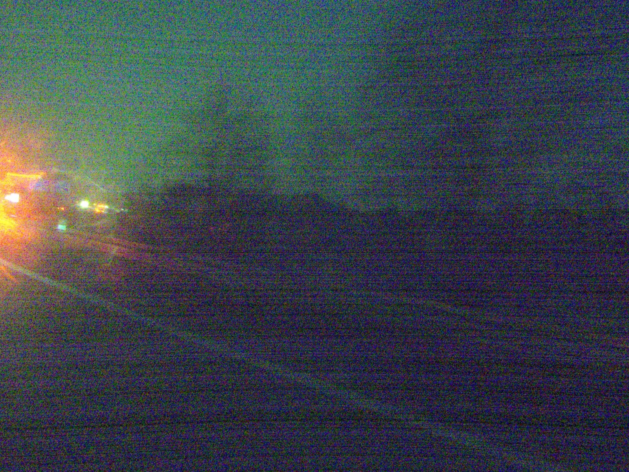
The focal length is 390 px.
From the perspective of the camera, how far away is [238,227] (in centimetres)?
1773

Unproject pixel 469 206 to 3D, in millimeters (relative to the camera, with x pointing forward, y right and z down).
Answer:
(10646, 4353, -793)

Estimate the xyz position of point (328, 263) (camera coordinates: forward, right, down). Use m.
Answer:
(13.28, 0.47, 0.91)

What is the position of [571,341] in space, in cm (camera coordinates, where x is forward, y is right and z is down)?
(574, 398, 157)

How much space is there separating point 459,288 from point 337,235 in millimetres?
6672

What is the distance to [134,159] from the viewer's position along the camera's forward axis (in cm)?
2454

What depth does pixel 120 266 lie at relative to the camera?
1254 centimetres

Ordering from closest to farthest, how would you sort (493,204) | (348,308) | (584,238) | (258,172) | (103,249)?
(348,308) < (584,238) < (493,204) < (103,249) < (258,172)

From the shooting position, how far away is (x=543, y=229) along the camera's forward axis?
930cm

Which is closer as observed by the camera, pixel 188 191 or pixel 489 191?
pixel 489 191

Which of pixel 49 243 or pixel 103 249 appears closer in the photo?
pixel 103 249

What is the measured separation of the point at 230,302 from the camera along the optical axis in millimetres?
9357

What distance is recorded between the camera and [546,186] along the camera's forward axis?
12090mm

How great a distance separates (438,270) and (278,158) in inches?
342

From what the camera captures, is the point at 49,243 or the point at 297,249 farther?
the point at 49,243

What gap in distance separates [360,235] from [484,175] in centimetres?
411

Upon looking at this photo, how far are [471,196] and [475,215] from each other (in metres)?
0.86

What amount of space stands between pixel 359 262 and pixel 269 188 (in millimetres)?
5947

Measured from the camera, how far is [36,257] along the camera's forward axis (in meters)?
13.8

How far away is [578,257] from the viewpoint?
11.0m

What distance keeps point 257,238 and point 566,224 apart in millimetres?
12154

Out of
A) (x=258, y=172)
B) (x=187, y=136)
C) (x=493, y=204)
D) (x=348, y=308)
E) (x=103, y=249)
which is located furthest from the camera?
(x=187, y=136)

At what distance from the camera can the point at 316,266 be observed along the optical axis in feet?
51.3
